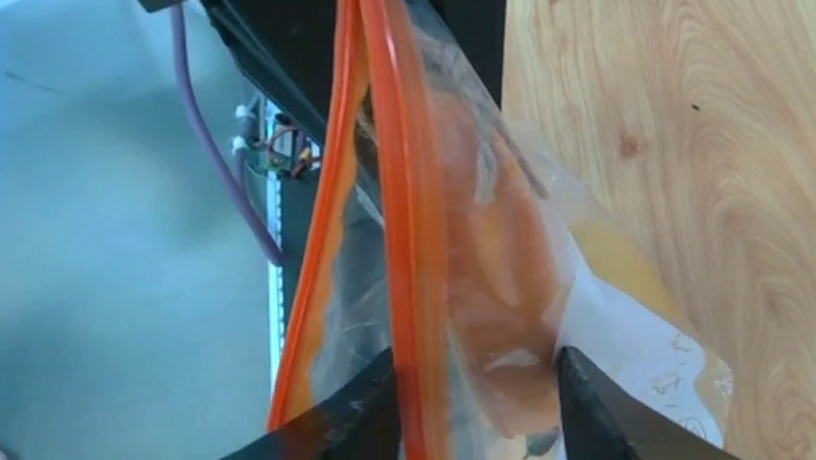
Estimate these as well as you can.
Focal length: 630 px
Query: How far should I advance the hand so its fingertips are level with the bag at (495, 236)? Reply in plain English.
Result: To be level with the bag at (495, 236), the gripper must still advance 16 mm.
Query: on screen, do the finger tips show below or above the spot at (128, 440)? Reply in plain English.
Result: The finger tips appear above the spot at (128, 440) in the camera image.
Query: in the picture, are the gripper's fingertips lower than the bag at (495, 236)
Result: Yes.
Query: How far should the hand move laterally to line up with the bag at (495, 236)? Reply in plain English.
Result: The left/right displacement of the bag at (495, 236) relative to the tool tip is 3 mm right.
